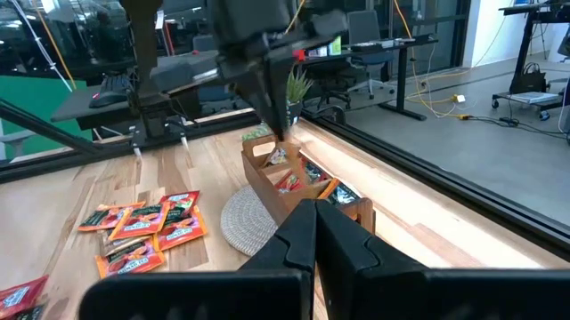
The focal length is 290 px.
is the red sachet at pixel (x=19, y=297) left of the jaws
(Y/N) Y
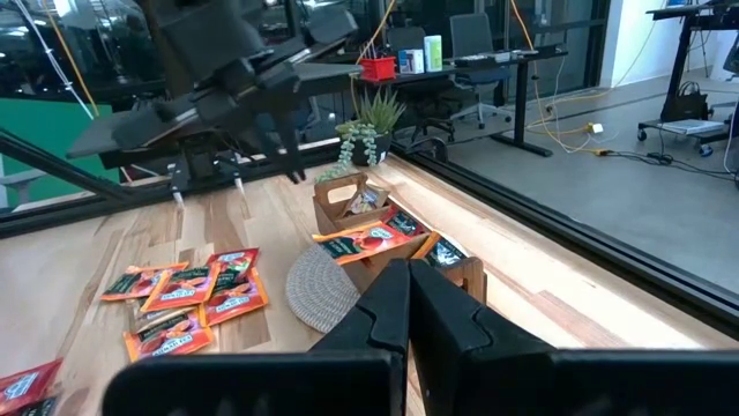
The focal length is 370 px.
is the red sachet at pixel (x=24, y=386) left of the jaws
(Y/N) Y
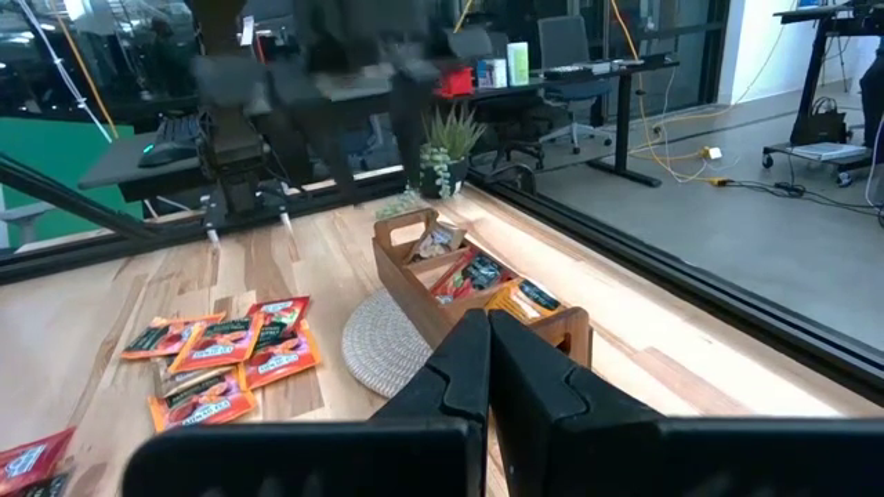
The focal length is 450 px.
is the red sachet at pixel (x=29, y=461) left of the jaws
(Y/N) Y
